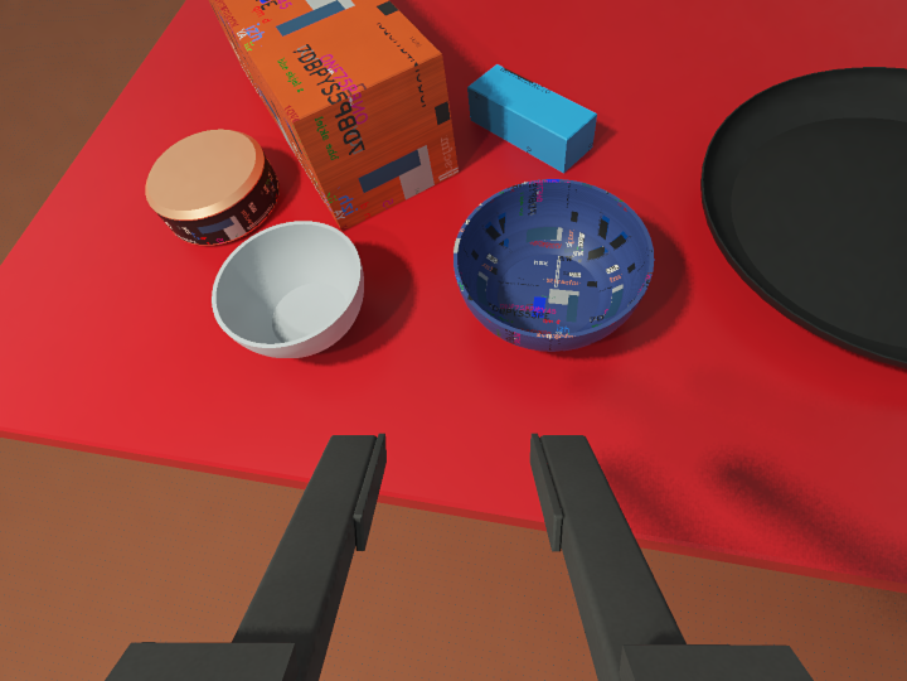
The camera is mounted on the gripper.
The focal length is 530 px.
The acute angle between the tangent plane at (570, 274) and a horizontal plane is 0°.
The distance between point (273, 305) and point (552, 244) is 18.0 cm.
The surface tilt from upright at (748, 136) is 62°.
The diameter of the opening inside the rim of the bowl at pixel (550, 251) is 10.1 cm.
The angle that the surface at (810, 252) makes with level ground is 0°.
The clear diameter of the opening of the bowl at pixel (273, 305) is 8.1 cm.
